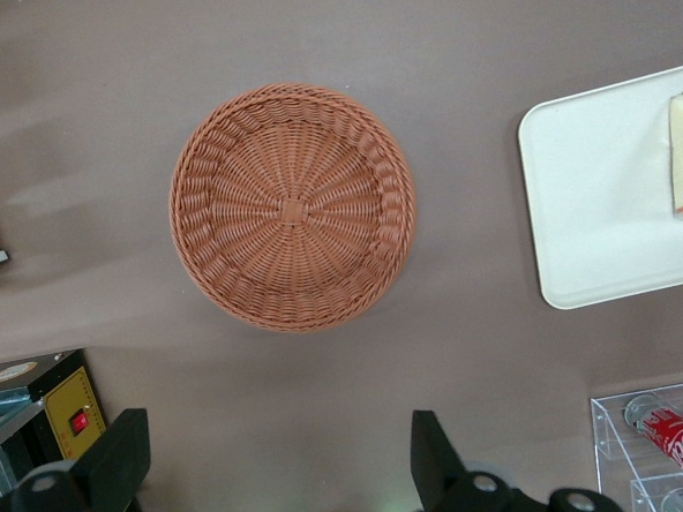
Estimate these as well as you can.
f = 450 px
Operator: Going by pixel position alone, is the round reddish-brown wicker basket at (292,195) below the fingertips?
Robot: No
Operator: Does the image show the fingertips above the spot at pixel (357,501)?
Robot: Yes
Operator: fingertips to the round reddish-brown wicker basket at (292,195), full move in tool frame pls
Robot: 0.6 inches to the left / 3.2 inches up / 16.6 inches forward
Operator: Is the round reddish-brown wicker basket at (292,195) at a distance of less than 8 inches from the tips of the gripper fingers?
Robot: No
